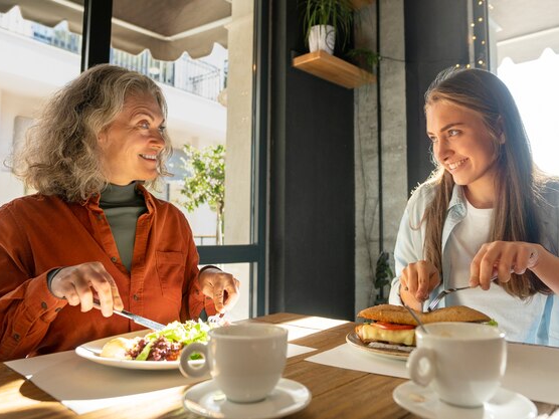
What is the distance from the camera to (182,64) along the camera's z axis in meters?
2.64

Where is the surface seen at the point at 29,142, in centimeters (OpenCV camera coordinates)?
(-85, -23, 158)

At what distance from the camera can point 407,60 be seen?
3.23 metres

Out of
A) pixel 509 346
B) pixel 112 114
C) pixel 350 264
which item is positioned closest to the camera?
pixel 509 346

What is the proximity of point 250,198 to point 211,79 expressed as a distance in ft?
2.54

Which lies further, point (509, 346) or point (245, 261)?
point (245, 261)

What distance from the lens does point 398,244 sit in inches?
70.3

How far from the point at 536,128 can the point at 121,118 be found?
2.43 meters

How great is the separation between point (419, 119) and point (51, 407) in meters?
2.94

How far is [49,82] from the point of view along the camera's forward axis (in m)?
2.07

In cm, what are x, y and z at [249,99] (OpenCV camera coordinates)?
(-19, -72, 303)

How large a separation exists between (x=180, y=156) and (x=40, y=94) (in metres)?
0.74

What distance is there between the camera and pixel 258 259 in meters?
2.91

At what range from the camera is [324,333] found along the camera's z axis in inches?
46.9

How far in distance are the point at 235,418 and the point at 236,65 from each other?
107 inches

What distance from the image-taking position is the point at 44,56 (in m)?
2.04

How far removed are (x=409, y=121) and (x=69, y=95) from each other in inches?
91.1

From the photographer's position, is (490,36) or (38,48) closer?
(38,48)

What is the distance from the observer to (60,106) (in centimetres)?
154

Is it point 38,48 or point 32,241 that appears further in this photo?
point 38,48

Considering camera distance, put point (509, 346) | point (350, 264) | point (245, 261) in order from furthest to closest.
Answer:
point (350, 264), point (245, 261), point (509, 346)

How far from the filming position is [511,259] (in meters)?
1.01

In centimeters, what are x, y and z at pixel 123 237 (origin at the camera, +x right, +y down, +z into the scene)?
(-49, 9, 144)
